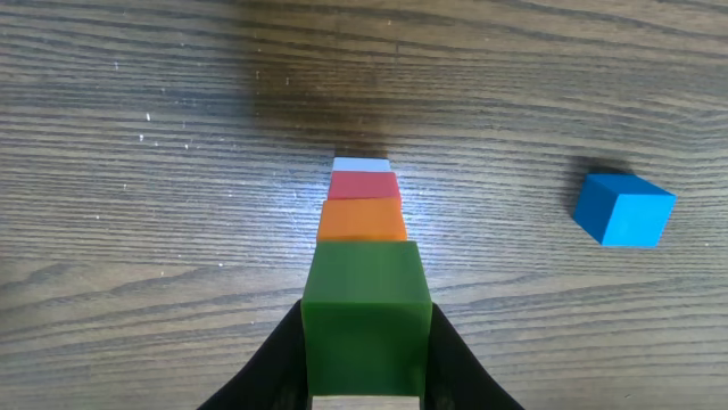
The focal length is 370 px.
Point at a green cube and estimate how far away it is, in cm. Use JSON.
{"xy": [365, 303], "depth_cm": 7.9}
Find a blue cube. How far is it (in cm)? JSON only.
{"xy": [622, 211], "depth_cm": 16.1}
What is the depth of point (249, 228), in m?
0.192
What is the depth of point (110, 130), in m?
0.170
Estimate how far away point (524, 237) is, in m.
0.195
